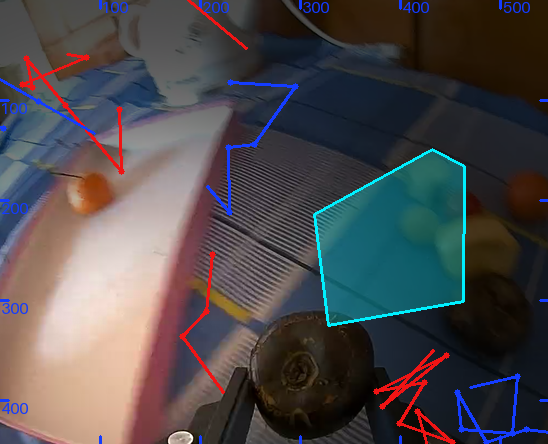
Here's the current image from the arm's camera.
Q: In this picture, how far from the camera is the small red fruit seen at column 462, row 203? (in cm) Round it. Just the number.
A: 19
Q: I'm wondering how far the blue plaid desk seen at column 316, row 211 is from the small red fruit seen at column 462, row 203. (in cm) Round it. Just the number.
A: 10
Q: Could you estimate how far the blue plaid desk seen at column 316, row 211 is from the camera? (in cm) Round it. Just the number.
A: 23
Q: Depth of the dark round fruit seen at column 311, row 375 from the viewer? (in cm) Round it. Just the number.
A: 9
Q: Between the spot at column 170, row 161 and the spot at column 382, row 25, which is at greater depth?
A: spot at column 382, row 25
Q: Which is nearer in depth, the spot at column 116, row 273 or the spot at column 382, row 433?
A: spot at column 382, row 433
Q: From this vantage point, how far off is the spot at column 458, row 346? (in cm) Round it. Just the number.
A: 15
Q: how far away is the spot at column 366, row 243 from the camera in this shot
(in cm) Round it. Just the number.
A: 20
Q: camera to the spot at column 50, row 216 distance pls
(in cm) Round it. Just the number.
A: 28
